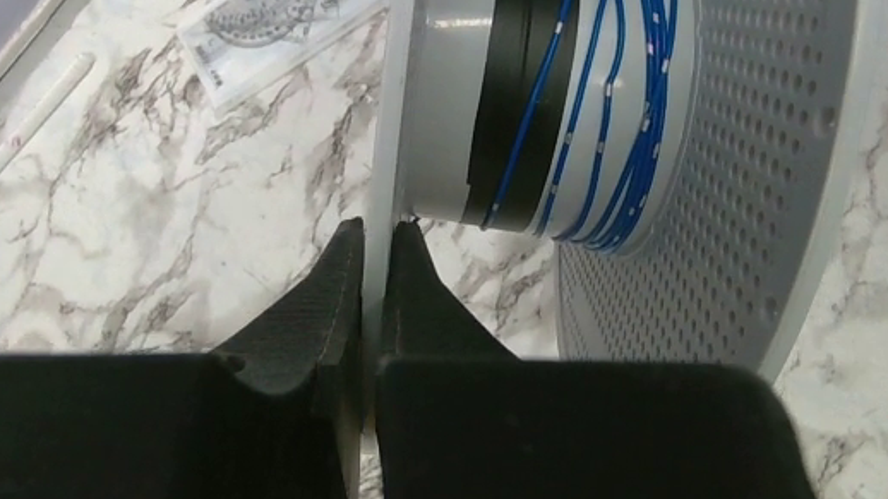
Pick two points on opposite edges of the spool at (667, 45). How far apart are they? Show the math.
True span ≈ 7.2 cm
Edge pixels: (390, 27), (867, 58)
Span in the image = √((867 - 390)² + (58 - 27)²) = 478 px
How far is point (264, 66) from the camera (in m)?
0.490
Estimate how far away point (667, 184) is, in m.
0.153
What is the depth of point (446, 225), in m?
0.447
